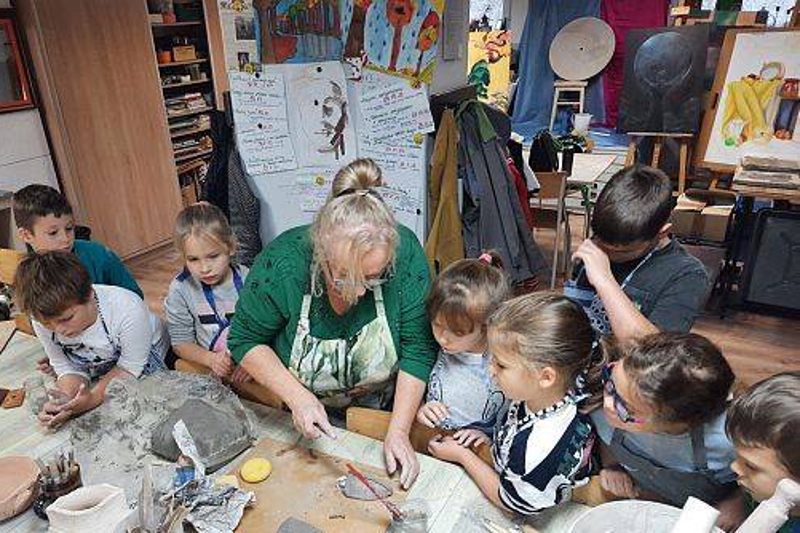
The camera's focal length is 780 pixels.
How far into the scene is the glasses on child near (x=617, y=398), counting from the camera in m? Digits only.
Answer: 1.38
